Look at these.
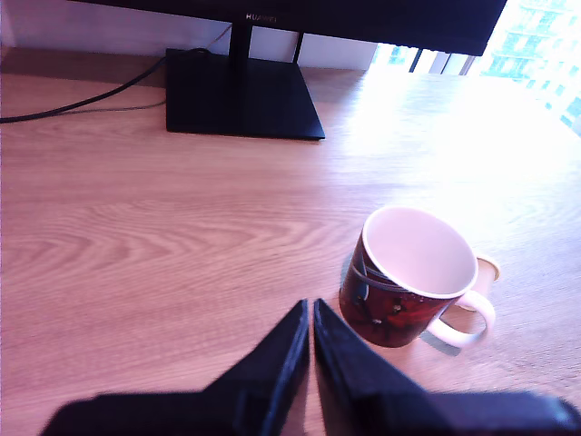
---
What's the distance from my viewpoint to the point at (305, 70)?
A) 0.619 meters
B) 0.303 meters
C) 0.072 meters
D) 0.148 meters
A
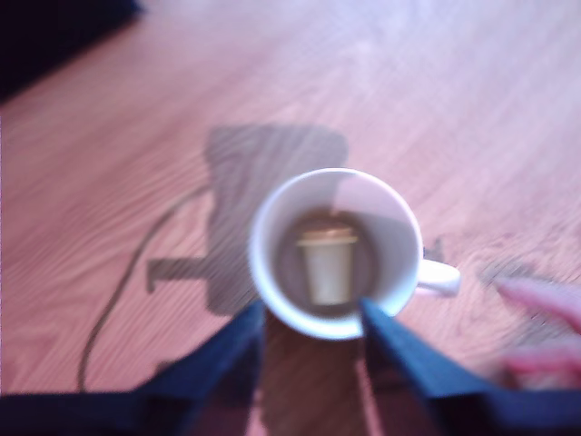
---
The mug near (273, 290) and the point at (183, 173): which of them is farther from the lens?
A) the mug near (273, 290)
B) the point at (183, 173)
B
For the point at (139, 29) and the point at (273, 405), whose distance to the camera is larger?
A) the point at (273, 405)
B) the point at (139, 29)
B
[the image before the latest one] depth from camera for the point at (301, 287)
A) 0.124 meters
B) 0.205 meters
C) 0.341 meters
C
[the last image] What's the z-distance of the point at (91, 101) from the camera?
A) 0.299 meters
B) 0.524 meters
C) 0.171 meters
A
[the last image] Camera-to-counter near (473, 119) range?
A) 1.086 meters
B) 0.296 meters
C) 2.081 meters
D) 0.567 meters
B
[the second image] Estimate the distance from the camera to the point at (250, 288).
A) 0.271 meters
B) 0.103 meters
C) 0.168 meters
A
